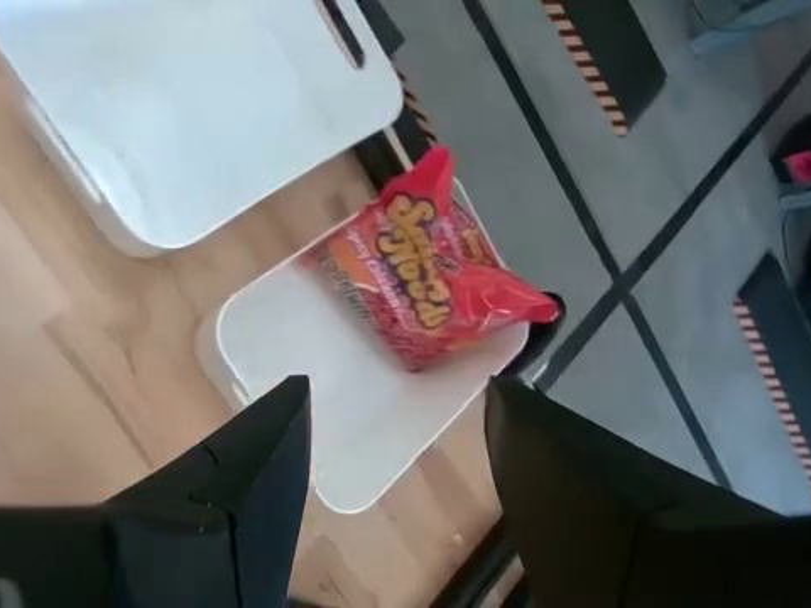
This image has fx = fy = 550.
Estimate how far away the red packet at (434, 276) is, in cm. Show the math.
Real size ~ 11.1 cm
Opposite edges: (377, 198), (480, 338)
Size in pixels = sqrt((480 - 377)**2 + (338 - 198)**2) = 174 px
Depth = focal length * real size / size in pixels = 550 * 11.1 / 174 = 35.1 cm
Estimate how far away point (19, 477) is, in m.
0.292
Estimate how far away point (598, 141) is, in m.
1.841
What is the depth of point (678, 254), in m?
2.004
